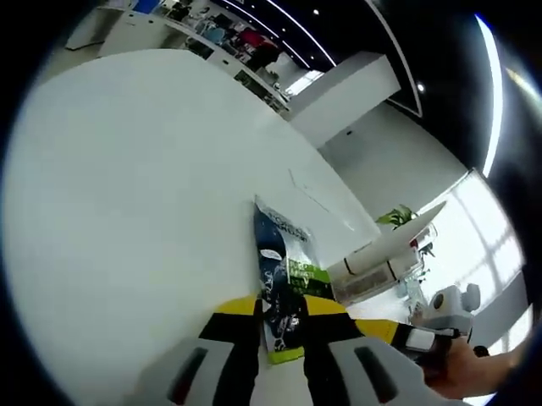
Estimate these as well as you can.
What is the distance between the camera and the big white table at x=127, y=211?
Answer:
8.0 centimetres.
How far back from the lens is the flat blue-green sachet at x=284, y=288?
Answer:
14.5 centimetres.
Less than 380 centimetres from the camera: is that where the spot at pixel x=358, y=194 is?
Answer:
Yes.
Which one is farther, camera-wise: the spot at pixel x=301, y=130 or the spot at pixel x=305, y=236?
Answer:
The spot at pixel x=301, y=130.
